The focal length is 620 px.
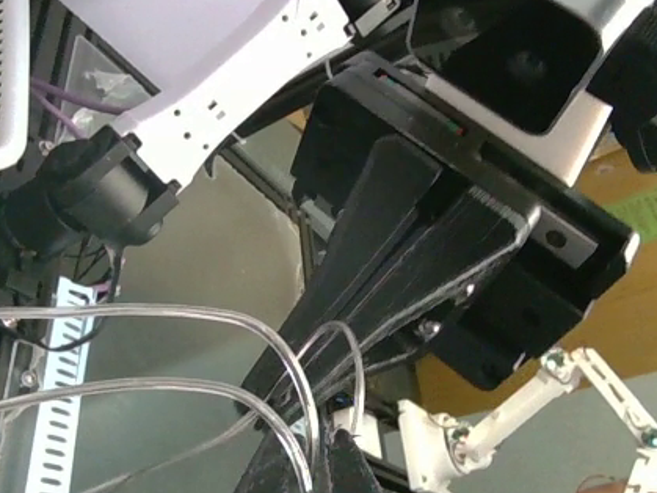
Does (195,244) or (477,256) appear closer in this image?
(477,256)

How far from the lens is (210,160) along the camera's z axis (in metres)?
0.848

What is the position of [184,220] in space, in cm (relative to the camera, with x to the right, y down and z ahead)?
(-17.6, -3.2, 74.9)

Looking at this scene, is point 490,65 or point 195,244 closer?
point 490,65

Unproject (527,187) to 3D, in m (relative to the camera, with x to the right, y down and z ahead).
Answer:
(0.056, -0.016, 0.174)

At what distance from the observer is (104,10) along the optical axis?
0.708 m

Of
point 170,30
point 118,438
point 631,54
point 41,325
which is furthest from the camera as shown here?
point 170,30

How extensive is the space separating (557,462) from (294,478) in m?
2.569

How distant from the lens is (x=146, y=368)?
0.596 meters

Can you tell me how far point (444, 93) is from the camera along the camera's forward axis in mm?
184

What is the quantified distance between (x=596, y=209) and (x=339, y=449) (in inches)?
4.84

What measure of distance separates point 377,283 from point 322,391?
2.9cm

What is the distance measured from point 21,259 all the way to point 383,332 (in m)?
0.438

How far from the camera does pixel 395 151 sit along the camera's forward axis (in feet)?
0.540

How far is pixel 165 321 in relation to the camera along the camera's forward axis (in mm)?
649

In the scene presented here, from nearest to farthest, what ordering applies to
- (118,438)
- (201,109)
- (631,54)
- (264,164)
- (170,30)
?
1. (631,54)
2. (201,109)
3. (118,438)
4. (170,30)
5. (264,164)

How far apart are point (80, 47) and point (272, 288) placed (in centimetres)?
39.9

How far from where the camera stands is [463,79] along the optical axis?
0.499 feet

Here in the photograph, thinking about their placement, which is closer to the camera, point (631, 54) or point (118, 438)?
point (631, 54)

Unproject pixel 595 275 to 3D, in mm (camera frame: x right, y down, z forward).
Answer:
(75, 8, 175)

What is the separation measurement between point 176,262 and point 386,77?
21.98 inches

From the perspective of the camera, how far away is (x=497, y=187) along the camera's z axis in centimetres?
16.5

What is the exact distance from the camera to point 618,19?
118mm
